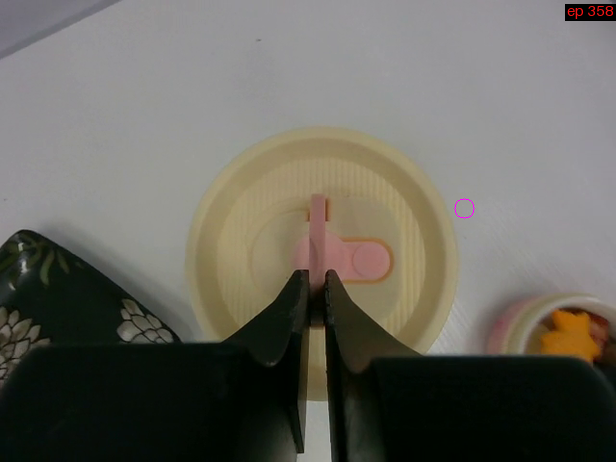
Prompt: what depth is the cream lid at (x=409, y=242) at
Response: ~156 mm

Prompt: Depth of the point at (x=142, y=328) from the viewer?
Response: ~316 mm

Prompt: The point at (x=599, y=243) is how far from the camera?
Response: ~340 mm

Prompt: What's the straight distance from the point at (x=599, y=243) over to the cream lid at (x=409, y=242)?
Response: ~288 mm

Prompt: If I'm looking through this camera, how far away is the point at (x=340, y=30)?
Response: ~395 mm

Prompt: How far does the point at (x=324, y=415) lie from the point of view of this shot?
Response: ~315 mm

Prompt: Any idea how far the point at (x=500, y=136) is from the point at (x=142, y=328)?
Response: ~374 mm

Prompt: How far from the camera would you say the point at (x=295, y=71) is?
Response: ~385 mm

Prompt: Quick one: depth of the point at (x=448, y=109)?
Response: ~372 mm

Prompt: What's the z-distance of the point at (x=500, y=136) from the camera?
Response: ~365 mm

